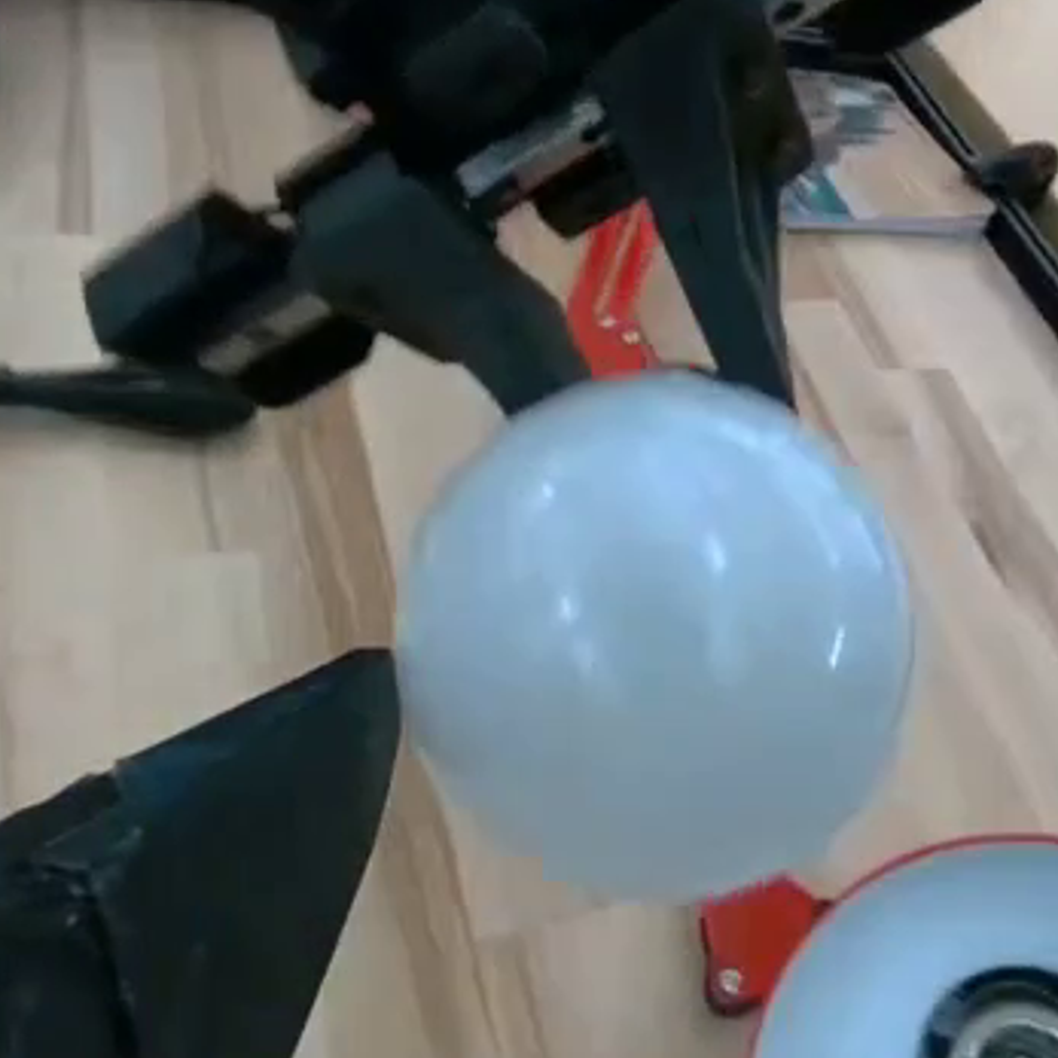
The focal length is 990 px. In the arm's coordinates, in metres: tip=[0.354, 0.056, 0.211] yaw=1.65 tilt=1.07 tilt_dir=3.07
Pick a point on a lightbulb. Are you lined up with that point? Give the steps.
Lightbulb: at (657, 620)
Where the gripper would land if lowered vertically: (729, 748)
Error right in the image: about -0.011 m
Error up in the image: about 0.012 m
Image right, in the arm's axes = (cos(yaw), sin(yaw)) = (cos(1.65), sin(1.65)) = (-0.079, 0.997)
Image up, in the arm's axes = (-sin(yaw), cos(yaw)) = (-0.997, -0.079)
Move = error right * image right + error up * image up = -0.011 * (-0.079, 0.997) + 0.012 * (-0.997, -0.079) = (-0.011, -0.012) m
Goal = tip + move = (0.354, 0.056) + (-0.011, -0.012) = (0.343, 0.044) m
Distance to move = sqrt((-0.011)^2 + (-0.012)^2) = 0.016 m
Lined up (within 0.02 m)? 0.016 < 0.02, so yes
